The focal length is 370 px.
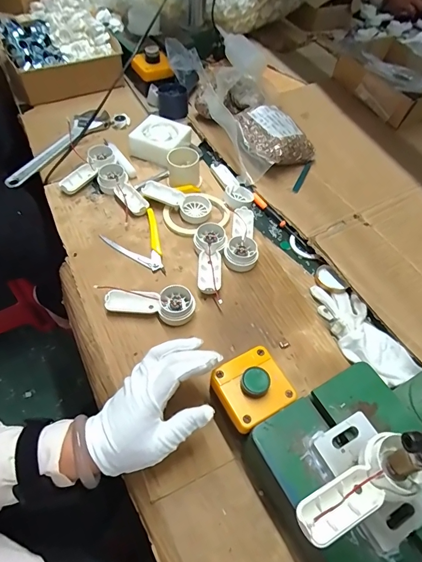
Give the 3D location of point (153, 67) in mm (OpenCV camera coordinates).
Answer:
(-112, -415, 724)

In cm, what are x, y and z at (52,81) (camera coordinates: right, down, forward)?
(-30.7, -38.7, 72.7)

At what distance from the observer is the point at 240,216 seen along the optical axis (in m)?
0.570

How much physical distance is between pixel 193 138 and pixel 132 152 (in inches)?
4.66

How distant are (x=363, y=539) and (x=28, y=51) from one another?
0.939 m

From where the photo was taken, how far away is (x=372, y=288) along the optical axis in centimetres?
51.0

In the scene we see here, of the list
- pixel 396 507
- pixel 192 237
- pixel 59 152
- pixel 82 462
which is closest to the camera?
pixel 396 507

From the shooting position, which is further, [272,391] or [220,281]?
[220,281]

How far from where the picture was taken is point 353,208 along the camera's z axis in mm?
612

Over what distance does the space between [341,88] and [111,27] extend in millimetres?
521

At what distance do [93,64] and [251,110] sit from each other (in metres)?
0.334

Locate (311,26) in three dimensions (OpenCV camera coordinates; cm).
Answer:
(27.7, -69.8, 102.0)

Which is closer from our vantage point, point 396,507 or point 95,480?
point 396,507

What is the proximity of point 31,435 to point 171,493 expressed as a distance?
0.149 metres

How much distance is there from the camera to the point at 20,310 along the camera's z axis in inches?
44.30

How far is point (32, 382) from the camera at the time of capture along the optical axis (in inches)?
46.13

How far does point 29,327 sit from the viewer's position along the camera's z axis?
116.9 centimetres

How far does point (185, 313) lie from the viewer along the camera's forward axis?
46.3 centimetres

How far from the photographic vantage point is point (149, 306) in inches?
18.99

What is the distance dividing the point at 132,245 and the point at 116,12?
61.1 cm

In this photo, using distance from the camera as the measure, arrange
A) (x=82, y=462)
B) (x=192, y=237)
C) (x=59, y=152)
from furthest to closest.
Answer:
(x=59, y=152)
(x=192, y=237)
(x=82, y=462)

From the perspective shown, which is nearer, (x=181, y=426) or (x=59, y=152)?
(x=181, y=426)

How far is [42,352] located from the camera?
118.6 cm
